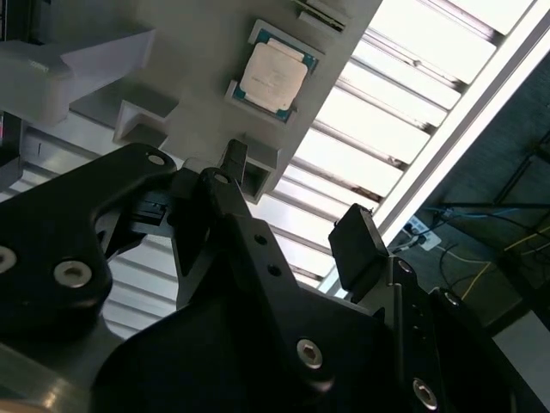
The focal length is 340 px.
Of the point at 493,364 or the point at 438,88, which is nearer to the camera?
the point at 493,364

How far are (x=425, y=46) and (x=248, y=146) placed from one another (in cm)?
16.0

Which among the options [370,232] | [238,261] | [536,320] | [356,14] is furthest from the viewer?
[536,320]

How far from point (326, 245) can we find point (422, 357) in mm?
292

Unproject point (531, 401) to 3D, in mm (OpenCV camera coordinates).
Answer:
(62, 47, 81)

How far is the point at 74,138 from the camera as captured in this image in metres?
0.312

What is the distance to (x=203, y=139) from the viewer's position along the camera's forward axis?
0.994 feet

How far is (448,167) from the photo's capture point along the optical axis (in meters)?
0.314

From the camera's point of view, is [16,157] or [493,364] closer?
[493,364]

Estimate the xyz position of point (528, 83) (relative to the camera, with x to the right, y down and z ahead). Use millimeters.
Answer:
(794, -377, 1050)

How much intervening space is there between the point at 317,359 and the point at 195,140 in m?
0.268

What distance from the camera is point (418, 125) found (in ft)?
0.975

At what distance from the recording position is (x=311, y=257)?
0.379 m

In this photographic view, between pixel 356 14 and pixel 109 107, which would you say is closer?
pixel 356 14

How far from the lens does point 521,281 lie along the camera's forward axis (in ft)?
4.124

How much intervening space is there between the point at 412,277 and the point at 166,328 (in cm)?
8.1

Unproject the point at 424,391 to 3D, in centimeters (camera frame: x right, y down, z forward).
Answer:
(3.0, 3.7, 6.6)

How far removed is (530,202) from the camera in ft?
4.087

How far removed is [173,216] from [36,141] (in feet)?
0.957

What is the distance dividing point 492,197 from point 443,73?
1203 mm

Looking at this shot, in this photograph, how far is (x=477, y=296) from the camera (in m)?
1.539

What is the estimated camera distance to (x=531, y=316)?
5.007ft

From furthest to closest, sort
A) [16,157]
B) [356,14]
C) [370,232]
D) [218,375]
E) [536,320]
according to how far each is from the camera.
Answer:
[536,320] → [16,157] → [356,14] → [370,232] → [218,375]
